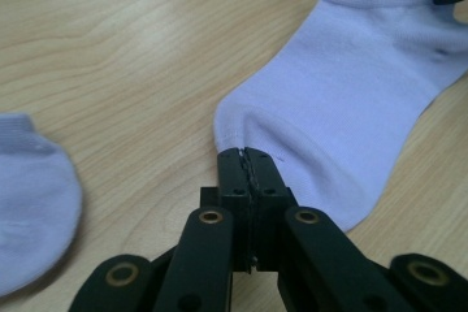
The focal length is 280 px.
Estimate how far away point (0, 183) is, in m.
0.107
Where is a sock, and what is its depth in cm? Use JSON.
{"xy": [325, 109], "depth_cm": 13.9}
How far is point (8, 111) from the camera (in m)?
0.130
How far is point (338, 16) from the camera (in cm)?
17.4
